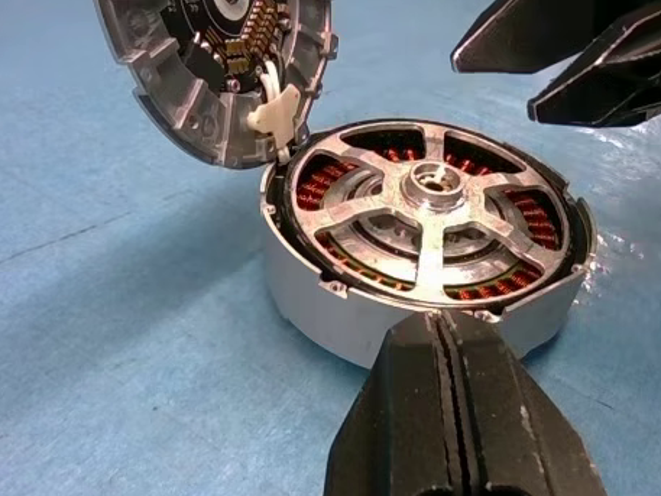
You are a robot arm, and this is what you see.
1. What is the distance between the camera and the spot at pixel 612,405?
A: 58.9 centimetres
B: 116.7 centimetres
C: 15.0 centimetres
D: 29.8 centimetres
C
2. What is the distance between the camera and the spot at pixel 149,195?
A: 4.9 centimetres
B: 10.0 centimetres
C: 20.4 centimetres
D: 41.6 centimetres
C
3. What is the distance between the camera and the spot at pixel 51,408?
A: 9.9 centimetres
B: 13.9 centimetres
B
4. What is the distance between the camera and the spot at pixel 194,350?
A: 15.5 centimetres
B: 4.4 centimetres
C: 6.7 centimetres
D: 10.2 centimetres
A
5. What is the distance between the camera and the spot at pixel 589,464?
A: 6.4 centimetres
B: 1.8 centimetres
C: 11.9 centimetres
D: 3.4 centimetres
A
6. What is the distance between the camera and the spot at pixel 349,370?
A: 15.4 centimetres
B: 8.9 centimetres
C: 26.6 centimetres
A
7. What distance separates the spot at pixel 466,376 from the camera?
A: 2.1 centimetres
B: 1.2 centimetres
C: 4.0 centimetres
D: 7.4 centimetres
D
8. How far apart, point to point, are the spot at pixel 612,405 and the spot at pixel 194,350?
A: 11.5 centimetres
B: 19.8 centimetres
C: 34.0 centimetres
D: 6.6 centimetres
A
